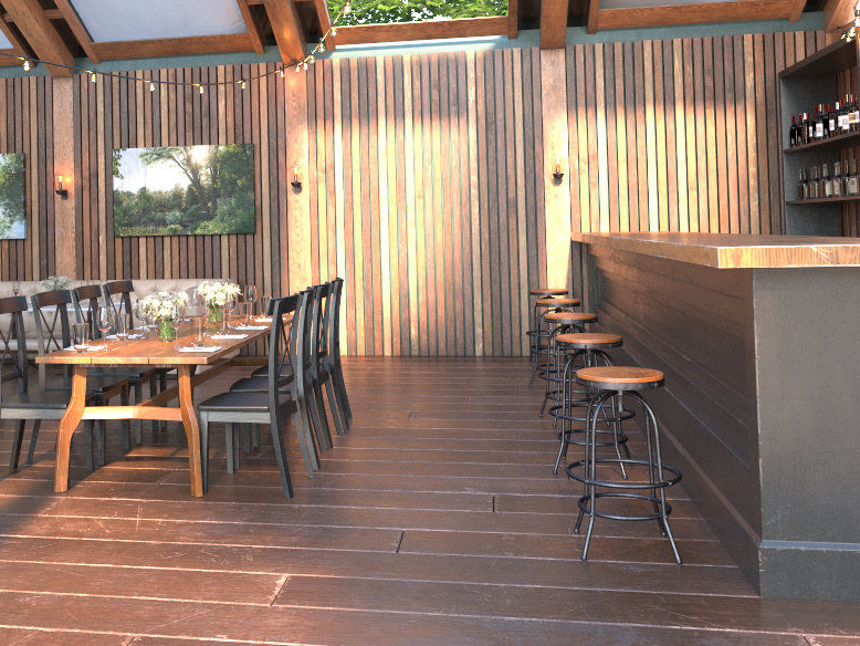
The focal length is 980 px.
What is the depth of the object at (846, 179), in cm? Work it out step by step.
Edge pixels: (846, 158), (846, 195)
Physical size ≈ 31.0 cm
Apparent size = 195 - 158 = 37 px
Distance from the camera = focal length * physical size / apparent size = 980 * 31.0 / 37 = 821.1 cm
